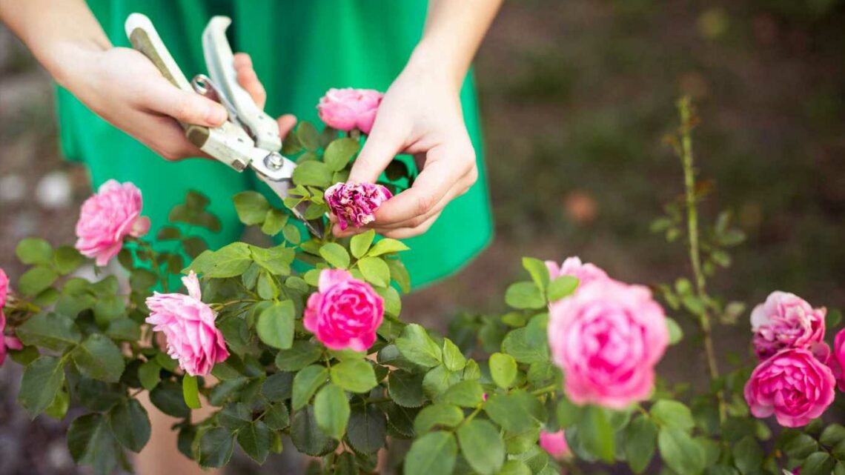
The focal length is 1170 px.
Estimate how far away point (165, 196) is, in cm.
101.1
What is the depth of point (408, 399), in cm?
72.0
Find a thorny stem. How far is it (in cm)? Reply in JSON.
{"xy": [693, 241], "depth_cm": 95.9}
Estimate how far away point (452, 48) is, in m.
0.894
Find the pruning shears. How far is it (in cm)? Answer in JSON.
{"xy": [243, 113], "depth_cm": 84.8}
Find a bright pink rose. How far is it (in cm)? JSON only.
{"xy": [608, 341], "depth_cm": 59.6}
